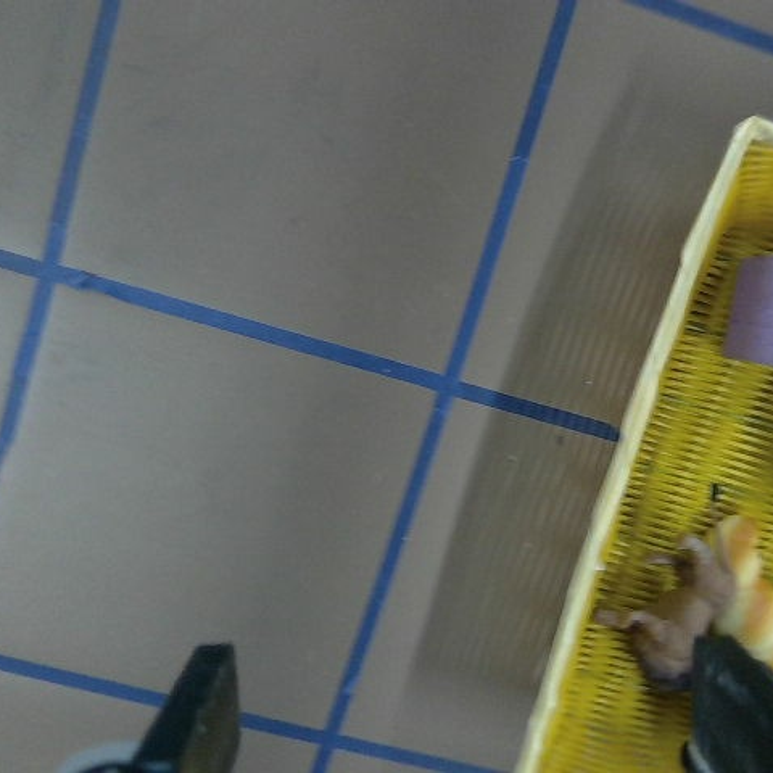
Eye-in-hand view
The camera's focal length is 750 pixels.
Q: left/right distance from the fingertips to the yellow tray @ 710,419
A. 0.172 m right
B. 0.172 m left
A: A.
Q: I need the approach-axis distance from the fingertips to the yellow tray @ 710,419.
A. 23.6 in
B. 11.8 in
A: B.
